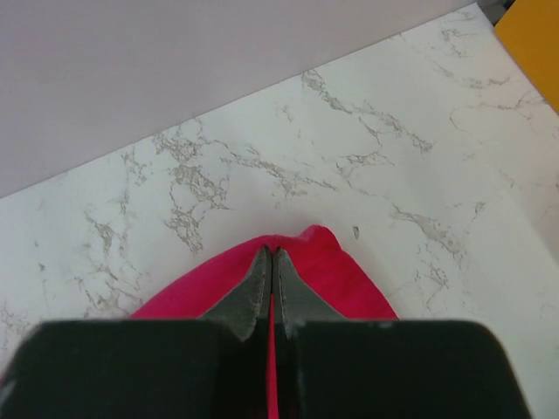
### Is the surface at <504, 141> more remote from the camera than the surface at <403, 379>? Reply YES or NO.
YES

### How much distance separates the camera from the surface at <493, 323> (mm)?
278 millimetres

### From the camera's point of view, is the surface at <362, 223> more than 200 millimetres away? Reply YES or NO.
YES

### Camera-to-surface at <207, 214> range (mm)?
328 millimetres

